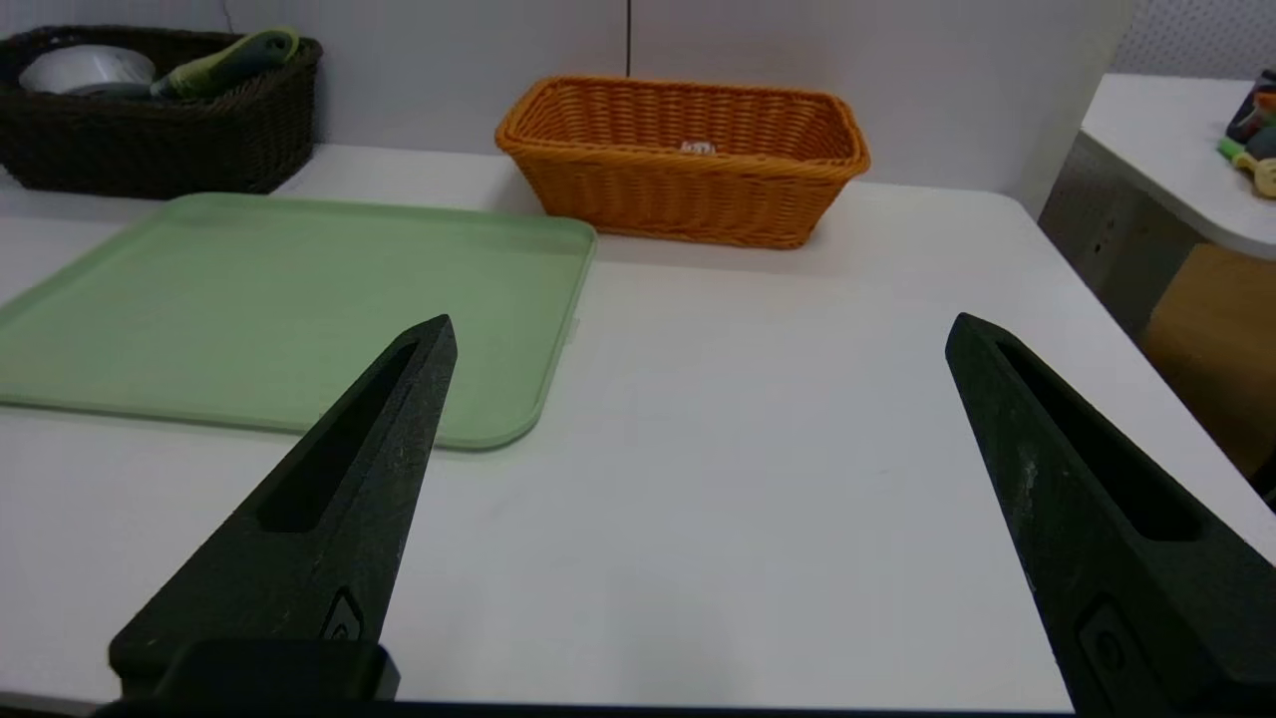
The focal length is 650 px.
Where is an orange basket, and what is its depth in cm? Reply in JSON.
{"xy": [675, 161], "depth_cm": 47.6}
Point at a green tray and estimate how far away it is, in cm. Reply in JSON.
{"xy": [214, 322], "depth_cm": 43.9}
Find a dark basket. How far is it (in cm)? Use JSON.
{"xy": [126, 148], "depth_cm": 54.3}
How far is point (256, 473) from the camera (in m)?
0.341
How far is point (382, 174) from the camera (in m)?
0.648
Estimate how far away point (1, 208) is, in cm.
56.0
